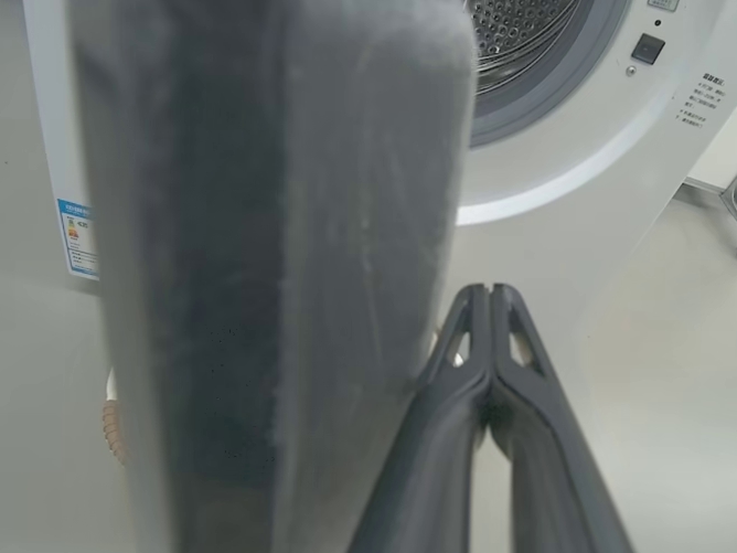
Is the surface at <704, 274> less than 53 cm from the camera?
no
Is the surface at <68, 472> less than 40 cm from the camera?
no
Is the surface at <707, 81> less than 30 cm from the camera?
no
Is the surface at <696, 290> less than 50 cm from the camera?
no
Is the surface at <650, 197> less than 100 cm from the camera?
yes
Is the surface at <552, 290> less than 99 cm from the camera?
yes
